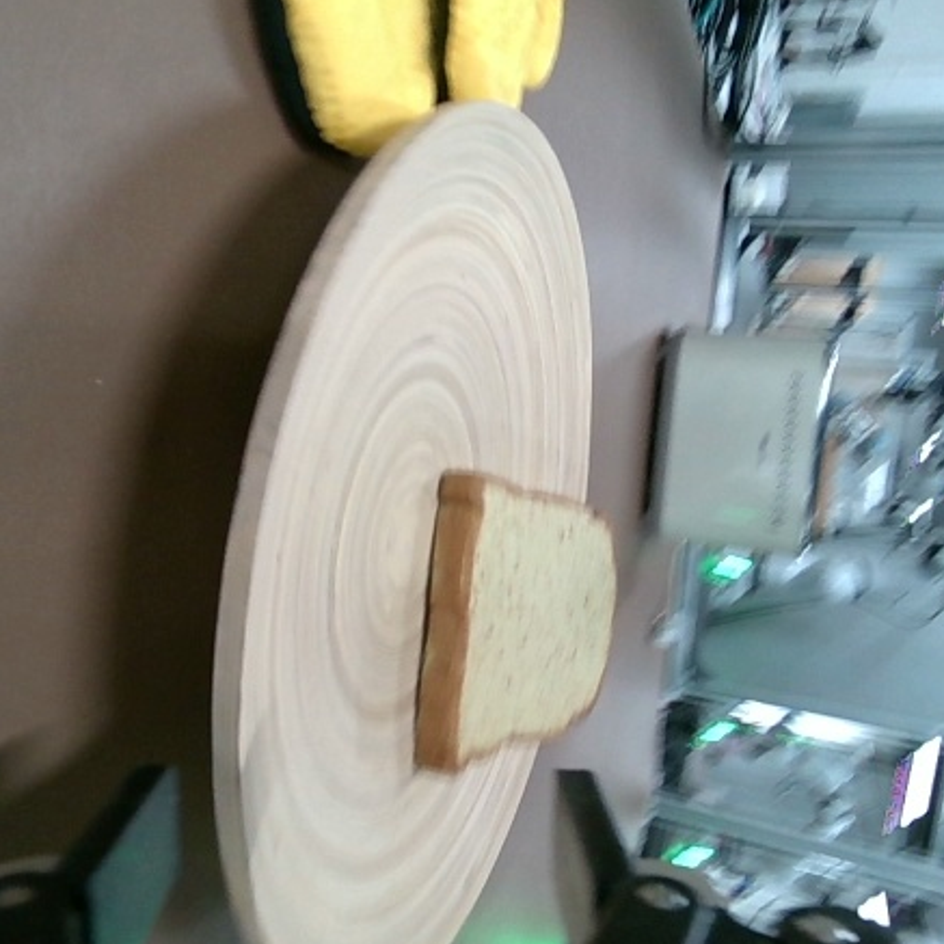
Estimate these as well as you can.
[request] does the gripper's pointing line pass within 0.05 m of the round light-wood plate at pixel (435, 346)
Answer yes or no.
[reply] no
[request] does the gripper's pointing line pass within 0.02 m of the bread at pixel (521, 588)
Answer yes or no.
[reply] no
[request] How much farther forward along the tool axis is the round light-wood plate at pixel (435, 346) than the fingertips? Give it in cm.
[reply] about 14.3 cm
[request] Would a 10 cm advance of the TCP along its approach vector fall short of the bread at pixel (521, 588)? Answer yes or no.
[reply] yes
